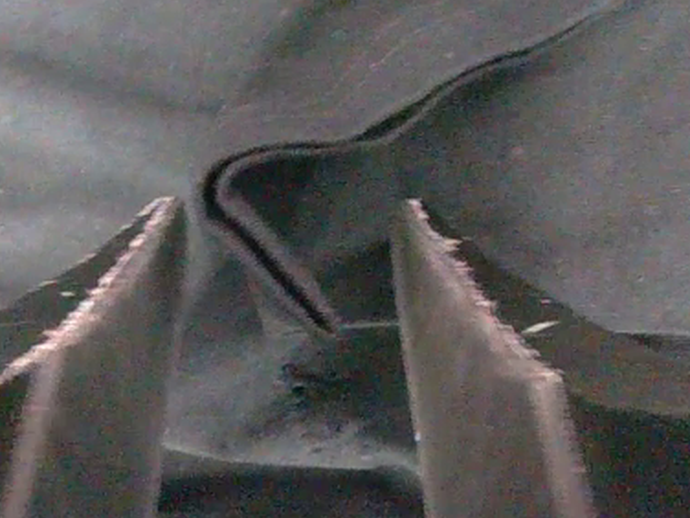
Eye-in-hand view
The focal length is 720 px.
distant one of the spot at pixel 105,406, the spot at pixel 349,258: The spot at pixel 349,258
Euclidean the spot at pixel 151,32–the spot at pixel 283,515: 0.115 m
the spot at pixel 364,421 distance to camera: 0.160 m
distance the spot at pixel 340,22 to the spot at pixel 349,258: 0.051 m
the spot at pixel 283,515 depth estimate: 0.170 m
